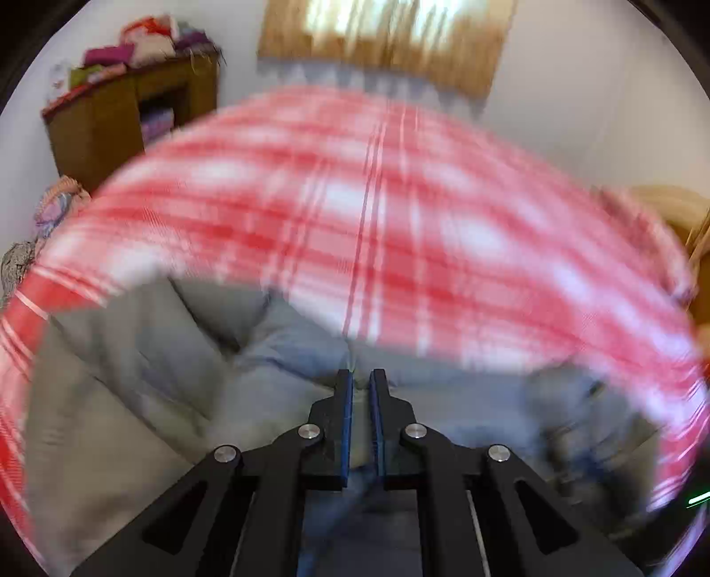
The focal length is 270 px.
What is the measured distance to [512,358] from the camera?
0.660 ft

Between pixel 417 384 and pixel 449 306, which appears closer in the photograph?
pixel 417 384

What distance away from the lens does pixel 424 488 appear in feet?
0.182

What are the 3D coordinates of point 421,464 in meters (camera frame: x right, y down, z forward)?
(0.018, 0.043, 0.064)

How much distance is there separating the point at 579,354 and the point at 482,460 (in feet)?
0.860

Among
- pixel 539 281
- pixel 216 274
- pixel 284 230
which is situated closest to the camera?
pixel 216 274

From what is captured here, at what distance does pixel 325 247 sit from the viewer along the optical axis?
233 mm

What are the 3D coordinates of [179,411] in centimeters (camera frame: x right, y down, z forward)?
(-9.2, 5.5, 11.1)

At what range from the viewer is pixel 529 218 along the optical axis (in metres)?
0.389

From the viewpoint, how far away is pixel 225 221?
23.0 centimetres

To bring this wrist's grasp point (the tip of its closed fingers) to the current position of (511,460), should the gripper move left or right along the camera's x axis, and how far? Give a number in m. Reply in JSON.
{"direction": "right", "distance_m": 0.042}

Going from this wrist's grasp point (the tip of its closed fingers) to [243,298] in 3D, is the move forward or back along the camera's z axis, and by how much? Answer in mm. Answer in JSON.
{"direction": "forward", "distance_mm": 23}

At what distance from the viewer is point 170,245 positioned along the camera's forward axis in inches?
7.80

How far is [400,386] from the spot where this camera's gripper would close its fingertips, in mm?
35

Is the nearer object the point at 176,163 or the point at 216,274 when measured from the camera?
the point at 216,274

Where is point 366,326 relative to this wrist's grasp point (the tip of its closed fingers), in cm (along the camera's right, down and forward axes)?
(0.7, -1.9, 6.2)

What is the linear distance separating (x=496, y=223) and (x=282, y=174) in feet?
0.957

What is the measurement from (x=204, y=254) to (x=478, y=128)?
1.962 metres

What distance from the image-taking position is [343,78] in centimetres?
132.6

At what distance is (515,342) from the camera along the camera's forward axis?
0.212 meters

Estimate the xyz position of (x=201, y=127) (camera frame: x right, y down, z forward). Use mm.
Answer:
(-315, -360, 399)

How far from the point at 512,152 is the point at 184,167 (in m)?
0.995

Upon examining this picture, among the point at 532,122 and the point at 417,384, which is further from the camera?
the point at 532,122

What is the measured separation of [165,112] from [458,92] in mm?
1832

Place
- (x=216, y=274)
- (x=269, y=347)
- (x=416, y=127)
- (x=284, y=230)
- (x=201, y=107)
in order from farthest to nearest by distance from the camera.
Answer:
(x=201, y=107)
(x=416, y=127)
(x=284, y=230)
(x=216, y=274)
(x=269, y=347)

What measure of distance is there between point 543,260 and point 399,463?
0.364 metres

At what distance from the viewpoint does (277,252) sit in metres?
0.217
